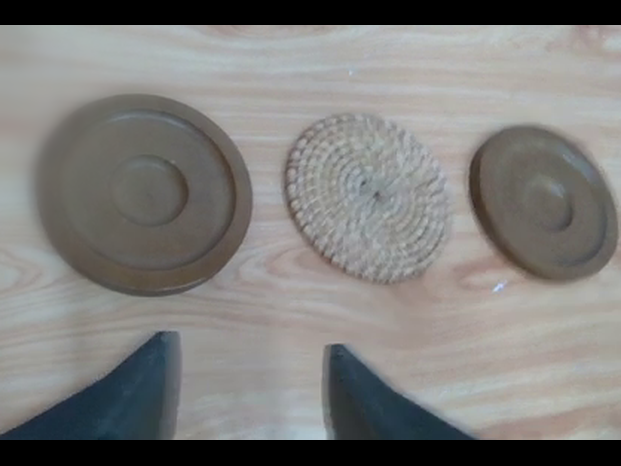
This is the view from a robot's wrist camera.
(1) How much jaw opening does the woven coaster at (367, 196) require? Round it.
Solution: 0.11 m.
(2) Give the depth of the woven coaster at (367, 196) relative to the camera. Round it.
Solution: 0.34 m.
